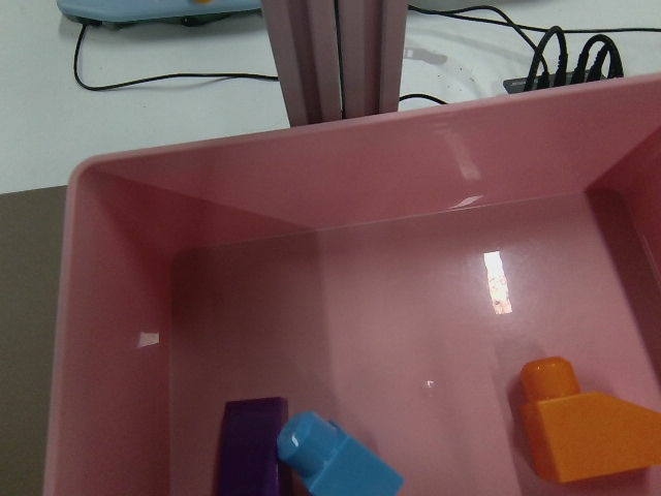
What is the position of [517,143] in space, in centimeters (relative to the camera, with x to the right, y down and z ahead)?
(10.0, -5.6, 25.7)

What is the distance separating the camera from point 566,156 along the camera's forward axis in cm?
27.6

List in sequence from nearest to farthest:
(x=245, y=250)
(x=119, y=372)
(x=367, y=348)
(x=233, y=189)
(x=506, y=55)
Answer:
(x=119, y=372) → (x=233, y=189) → (x=367, y=348) → (x=245, y=250) → (x=506, y=55)

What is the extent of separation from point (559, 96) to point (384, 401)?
0.603 feet

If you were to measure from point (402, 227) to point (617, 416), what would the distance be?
0.156m

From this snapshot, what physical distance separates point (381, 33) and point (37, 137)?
0.444 meters

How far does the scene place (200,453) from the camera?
10.62 inches

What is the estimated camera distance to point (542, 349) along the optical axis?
0.278 meters

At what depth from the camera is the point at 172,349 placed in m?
0.293

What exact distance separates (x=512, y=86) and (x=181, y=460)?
0.422 meters

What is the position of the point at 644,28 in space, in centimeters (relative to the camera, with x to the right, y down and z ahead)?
(32.8, -22.8, 49.7)

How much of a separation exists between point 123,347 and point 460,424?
0.184 metres

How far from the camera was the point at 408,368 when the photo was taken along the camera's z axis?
0.279m

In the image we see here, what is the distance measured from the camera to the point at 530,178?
0.959 feet

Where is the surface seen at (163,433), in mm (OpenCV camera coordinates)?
(-94, 105, 268)

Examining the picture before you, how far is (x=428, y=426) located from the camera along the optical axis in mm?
266

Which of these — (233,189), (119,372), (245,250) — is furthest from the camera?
(245,250)

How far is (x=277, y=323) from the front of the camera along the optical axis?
0.966 feet

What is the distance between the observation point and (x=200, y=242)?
1.027 feet

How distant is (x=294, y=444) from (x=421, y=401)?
79 mm

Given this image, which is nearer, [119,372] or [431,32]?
[119,372]

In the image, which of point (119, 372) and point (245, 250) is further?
point (245, 250)

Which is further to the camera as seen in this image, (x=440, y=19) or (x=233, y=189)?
(x=440, y=19)
